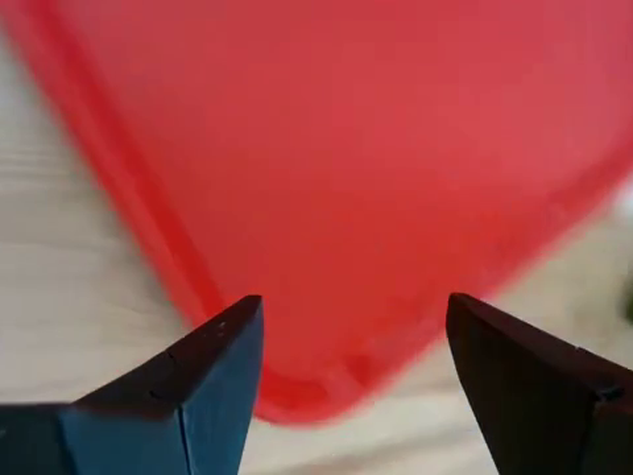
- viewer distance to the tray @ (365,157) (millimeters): 239
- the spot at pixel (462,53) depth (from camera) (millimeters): 253
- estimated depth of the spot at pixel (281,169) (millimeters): 216
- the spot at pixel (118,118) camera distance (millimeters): 175
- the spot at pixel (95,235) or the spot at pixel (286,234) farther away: spot at pixel (286,234)
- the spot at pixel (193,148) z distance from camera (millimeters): 193
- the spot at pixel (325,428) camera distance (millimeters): 285
